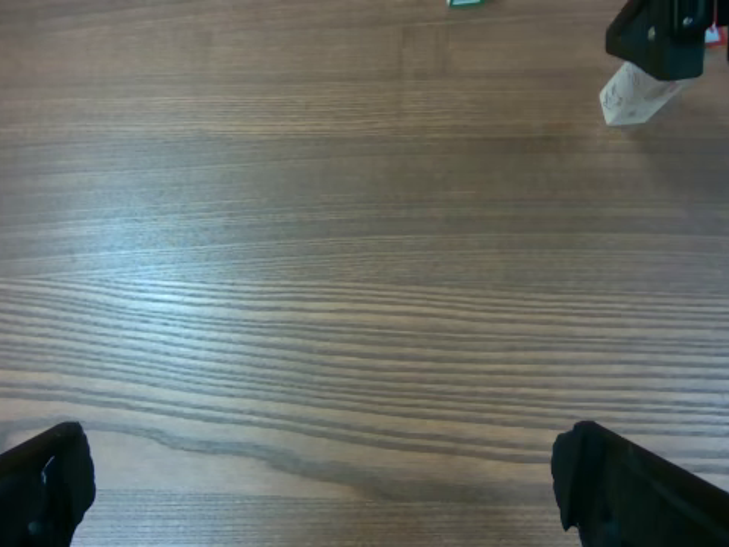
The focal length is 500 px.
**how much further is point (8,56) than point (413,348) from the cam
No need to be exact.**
roughly 2in

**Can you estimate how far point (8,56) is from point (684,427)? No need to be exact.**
roughly 24in

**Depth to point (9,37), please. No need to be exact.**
roughly 17in

